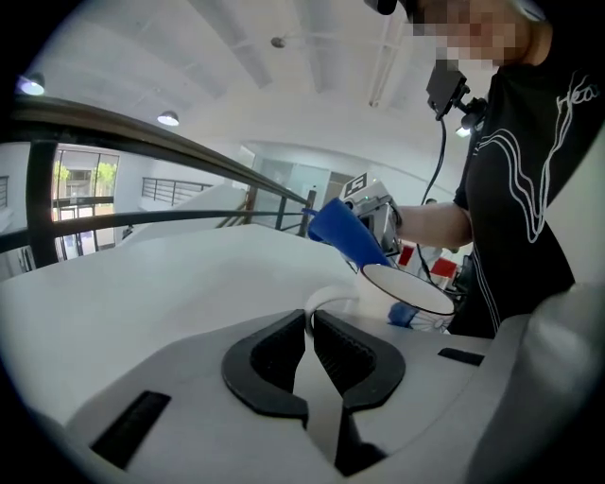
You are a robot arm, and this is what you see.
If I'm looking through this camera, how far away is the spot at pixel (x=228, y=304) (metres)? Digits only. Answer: 0.162
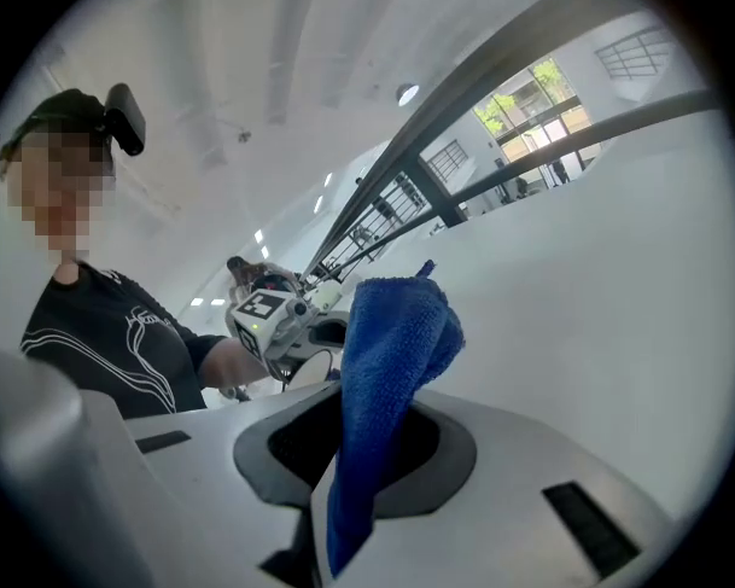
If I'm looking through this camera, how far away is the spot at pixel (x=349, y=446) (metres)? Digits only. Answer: 0.077
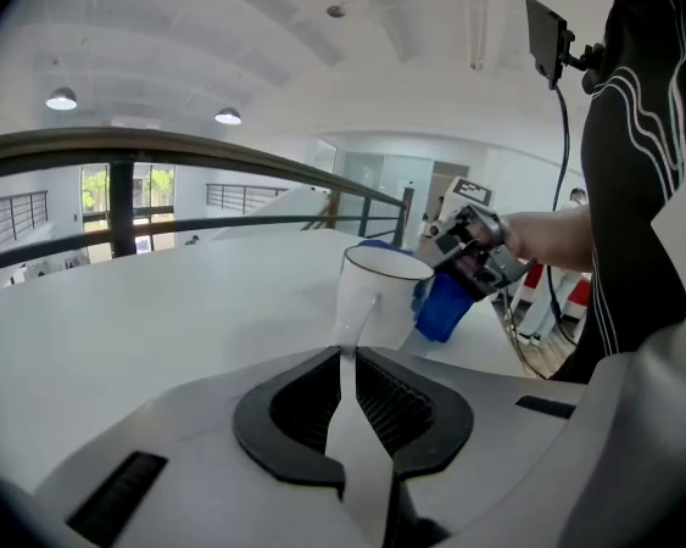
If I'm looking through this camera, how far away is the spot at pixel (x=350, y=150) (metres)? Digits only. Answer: 4.538
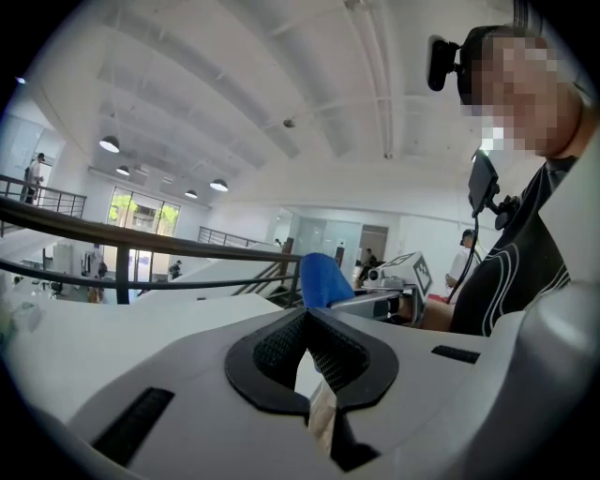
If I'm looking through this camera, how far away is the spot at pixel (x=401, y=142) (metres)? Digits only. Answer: 2.163
